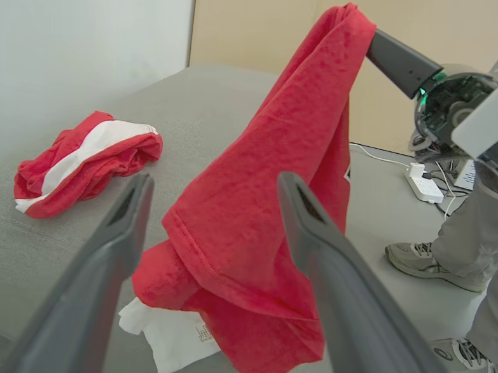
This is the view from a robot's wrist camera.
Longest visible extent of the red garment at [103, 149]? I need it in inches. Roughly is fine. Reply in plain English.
around 8 inches
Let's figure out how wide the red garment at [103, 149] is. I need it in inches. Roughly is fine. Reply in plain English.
Looks like 4 inches.
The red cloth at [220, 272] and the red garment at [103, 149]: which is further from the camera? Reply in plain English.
It's the red garment.
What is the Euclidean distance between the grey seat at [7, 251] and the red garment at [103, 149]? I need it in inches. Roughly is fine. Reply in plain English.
Best guess: 7 inches.
